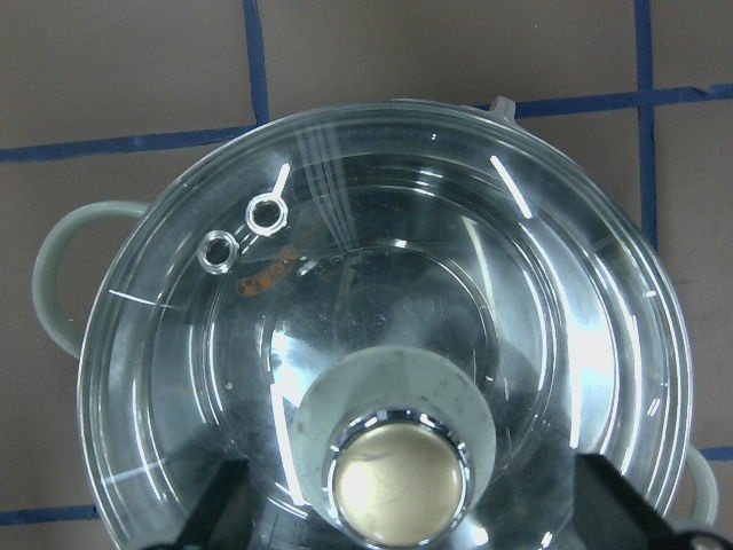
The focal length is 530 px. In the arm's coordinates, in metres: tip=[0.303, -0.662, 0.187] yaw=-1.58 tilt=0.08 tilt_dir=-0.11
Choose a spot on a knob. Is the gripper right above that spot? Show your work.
Knob: pixel (396, 473)
Where the gripper would land: (408, 466)
Gap right in the image ≈ -0.004 m
Gap up in the image ≈ 0.001 m
Image right, in the arm's axes = (cos(yaw), sin(yaw)) = (cos(-1.58), sin(-1.58)) = (-0.009, -1.000)
Image up, in the arm's axes = (-sin(yaw), cos(yaw)) = (1.000, -0.009)
Move = gap right × image right + gap up × image up = -0.004 × (-0.009, -1.000) + 0.001 × (1.000, -0.009) = (0.001, 0.004) m
Goal = tip + move = (0.303, -0.662) + (0.001, 0.004) = (0.304, -0.658) m
Length of the move = √(0.001² + 0.004²) = 0.004 m
Lined up (within 0.02 m)? 0.004 < 0.02, so yes
